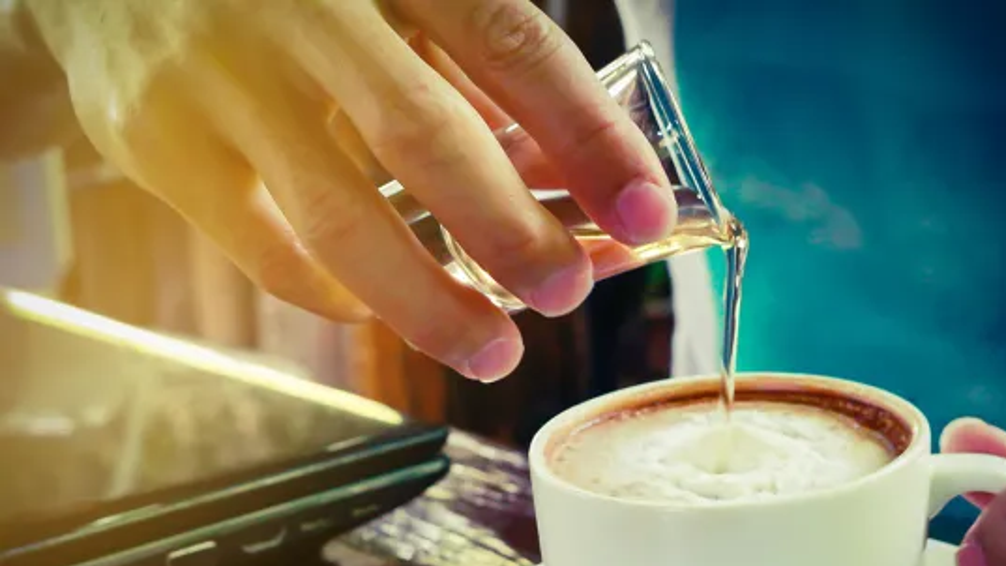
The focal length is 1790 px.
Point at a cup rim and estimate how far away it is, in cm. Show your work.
Location: (750, 379)
Edge pixels: (529, 446), (930, 428)
Size in pixels = sqrt((930 - 529)^2 + (446 - 428)^2) = 401 px
Actual size: about 9.6 cm
Distance = focal length * actual size / size in pixels = 1790 * 9.6 / 401 = 42.9 cm
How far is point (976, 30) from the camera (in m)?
0.583
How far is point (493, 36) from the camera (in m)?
0.404
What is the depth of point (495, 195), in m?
0.388
